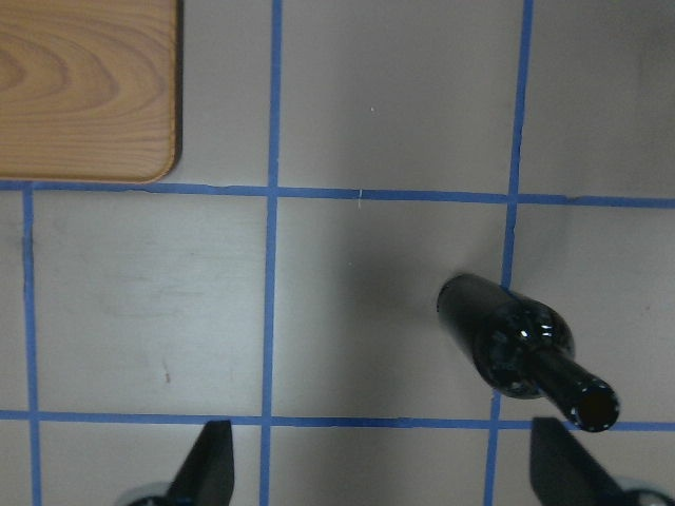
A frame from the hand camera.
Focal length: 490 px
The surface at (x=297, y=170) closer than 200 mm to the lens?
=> No
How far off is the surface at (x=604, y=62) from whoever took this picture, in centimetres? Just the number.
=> 47.6
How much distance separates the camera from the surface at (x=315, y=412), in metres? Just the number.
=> 0.511
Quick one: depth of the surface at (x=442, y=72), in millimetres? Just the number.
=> 474
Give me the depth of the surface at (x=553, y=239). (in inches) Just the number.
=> 19.5
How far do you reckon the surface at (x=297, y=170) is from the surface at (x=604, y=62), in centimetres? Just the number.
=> 31.9
